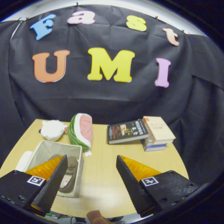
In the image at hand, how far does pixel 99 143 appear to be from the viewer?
633 millimetres

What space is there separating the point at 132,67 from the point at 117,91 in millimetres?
265

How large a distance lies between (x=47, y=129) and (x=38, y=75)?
21.49 inches

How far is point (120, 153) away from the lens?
22.03 inches

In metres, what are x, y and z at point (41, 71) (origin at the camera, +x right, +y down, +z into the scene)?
(-0.569, -0.399, 0.618)

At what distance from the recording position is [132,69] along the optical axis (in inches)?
28.59

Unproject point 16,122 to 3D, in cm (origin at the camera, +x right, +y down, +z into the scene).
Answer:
(-100.4, 12.1, 69.7)

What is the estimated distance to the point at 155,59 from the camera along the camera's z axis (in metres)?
0.69

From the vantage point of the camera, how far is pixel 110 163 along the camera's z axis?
1.582 ft

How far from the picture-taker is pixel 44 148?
36.0 cm

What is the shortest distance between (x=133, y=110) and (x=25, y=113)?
110.9 centimetres

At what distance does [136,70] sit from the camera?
0.73 m

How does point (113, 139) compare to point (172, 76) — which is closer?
point (113, 139)

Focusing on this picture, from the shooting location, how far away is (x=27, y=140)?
49.4 centimetres

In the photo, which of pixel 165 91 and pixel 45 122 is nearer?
pixel 45 122

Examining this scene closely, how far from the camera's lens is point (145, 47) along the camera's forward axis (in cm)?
63.0

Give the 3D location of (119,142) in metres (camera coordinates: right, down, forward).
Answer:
(0.054, 0.216, 0.603)

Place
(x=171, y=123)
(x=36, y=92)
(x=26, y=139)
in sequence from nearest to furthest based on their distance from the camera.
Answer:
1. (x=26, y=139)
2. (x=36, y=92)
3. (x=171, y=123)

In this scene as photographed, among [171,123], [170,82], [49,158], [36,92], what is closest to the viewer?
[49,158]

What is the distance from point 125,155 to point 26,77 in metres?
1.08

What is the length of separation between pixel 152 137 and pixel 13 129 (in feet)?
4.17

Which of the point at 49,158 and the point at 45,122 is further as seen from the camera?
the point at 45,122

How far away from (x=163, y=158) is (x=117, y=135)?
14.33 inches
